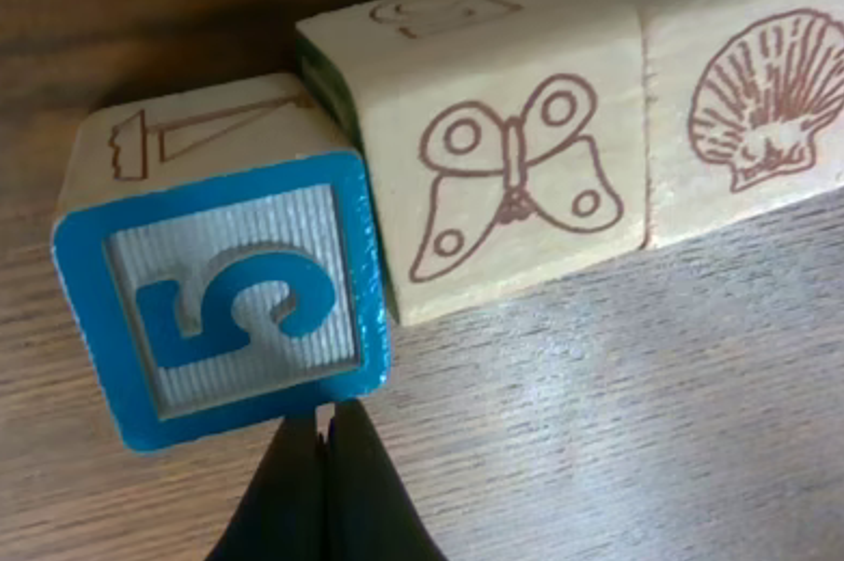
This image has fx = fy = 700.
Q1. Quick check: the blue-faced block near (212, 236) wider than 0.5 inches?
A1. Yes

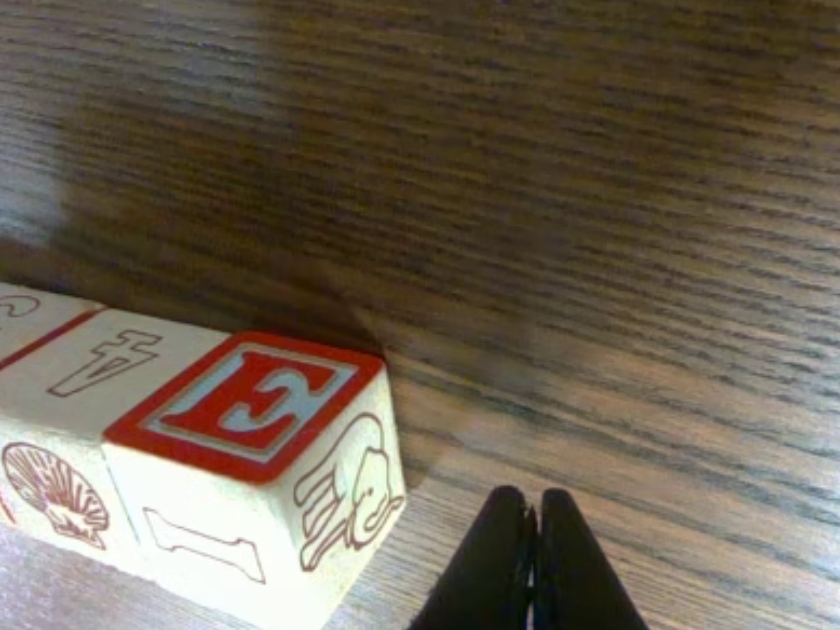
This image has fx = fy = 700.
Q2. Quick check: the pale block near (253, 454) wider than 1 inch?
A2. Yes

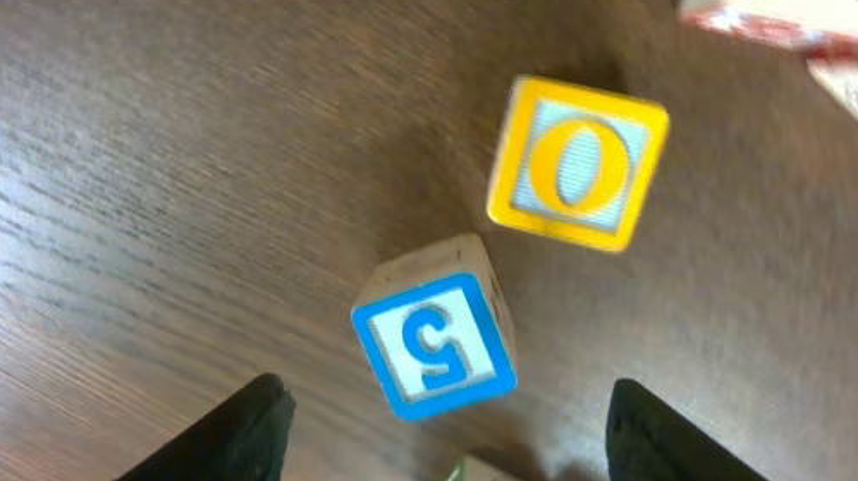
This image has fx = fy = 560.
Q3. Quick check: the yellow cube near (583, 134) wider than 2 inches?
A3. No

